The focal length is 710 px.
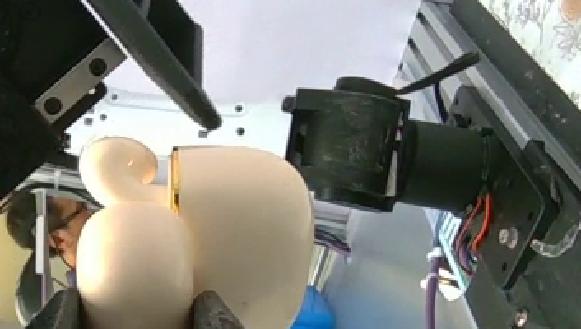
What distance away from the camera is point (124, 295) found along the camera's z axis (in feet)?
0.409

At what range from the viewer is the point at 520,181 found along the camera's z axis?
504 millimetres

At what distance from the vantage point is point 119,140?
14.4cm

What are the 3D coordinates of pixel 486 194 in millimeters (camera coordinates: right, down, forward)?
(134, 23, 541)

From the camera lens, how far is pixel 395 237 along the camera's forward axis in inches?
29.14

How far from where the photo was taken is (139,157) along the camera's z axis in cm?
14.3

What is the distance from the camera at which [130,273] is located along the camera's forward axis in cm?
12.4

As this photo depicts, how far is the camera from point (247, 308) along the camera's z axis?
0.474 feet

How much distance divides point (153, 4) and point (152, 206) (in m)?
0.107

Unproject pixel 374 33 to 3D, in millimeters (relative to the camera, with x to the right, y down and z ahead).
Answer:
(86, -143, 831)

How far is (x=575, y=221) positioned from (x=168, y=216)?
0.370 meters

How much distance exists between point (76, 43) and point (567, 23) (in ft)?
1.227

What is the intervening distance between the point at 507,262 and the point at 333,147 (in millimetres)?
135

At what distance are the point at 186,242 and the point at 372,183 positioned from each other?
0.385 m

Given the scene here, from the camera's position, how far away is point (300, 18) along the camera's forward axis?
816 mm

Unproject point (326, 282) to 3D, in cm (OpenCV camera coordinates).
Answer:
(4.3, 15.8, 97.4)

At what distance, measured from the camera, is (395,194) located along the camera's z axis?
0.544 m
